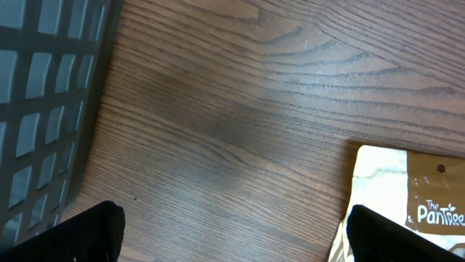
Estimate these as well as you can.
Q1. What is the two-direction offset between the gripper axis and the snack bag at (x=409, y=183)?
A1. right by 164 mm / down by 66 mm

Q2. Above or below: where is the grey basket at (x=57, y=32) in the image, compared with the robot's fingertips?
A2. above

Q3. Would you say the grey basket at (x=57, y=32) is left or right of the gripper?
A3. left

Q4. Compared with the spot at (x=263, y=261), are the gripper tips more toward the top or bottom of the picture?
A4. top

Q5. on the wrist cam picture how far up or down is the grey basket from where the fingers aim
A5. up by 64 mm

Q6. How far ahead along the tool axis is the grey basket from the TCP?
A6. 72 mm

